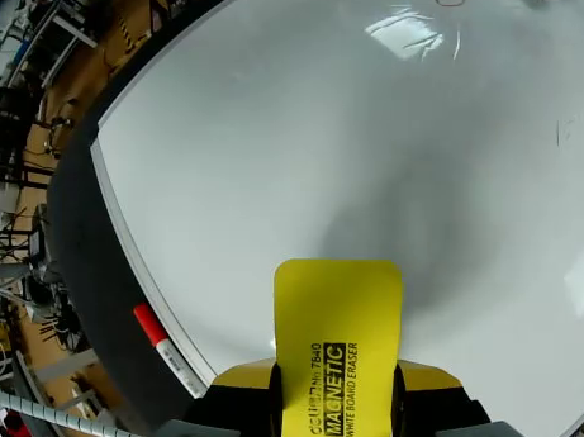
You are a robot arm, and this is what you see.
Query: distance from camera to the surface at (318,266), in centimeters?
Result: 9.1 cm
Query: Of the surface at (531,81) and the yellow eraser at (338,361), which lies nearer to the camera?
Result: The yellow eraser at (338,361)
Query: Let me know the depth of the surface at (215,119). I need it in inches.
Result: 7.6 in
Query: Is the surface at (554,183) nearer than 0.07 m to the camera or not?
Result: No
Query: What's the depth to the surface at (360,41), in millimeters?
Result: 171 mm
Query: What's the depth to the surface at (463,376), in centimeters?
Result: 13.0 cm
